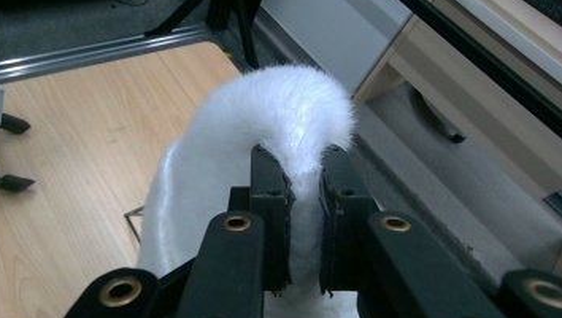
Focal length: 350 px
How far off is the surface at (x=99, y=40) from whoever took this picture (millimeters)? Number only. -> 1409
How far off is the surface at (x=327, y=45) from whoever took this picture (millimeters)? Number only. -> 1639
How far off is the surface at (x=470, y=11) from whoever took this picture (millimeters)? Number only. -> 1188
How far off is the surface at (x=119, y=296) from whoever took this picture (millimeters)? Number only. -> 56
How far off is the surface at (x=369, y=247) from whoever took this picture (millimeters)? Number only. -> 72
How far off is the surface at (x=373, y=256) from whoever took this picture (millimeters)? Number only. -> 69
